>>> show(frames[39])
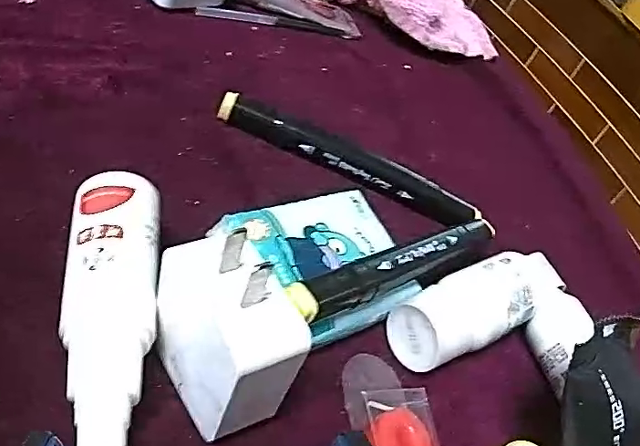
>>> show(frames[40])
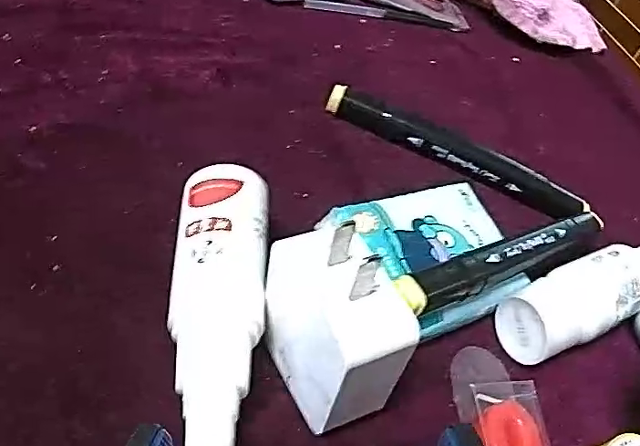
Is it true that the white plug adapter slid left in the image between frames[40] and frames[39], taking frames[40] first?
Yes
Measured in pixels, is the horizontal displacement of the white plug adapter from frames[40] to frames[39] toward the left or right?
Left
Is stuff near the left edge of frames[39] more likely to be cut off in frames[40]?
No
